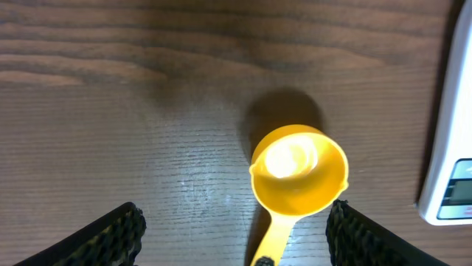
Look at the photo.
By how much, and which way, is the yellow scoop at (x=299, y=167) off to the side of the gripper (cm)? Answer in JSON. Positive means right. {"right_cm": 4.8}
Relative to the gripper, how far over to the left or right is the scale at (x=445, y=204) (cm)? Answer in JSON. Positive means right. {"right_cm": 16.5}
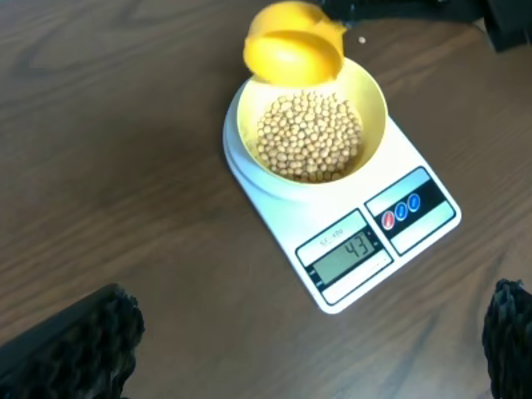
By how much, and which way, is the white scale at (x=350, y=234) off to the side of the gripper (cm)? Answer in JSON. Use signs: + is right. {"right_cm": 2.8}
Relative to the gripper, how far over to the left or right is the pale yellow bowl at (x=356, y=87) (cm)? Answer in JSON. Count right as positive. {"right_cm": 3.4}
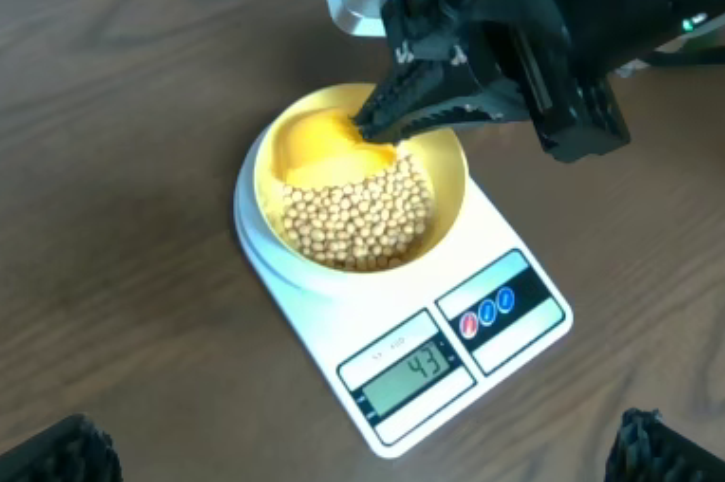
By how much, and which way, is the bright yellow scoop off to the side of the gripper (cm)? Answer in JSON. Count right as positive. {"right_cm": -2.1}
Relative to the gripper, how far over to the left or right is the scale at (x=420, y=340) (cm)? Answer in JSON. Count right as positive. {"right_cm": 3.2}
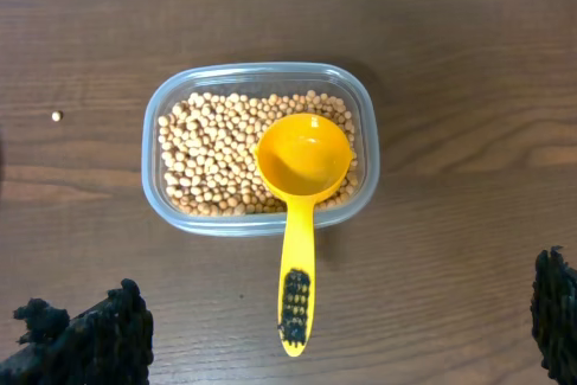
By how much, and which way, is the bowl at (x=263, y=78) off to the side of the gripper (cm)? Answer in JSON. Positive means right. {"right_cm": -4.8}
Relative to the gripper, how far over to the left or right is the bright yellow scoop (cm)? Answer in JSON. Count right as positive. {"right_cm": -1.8}
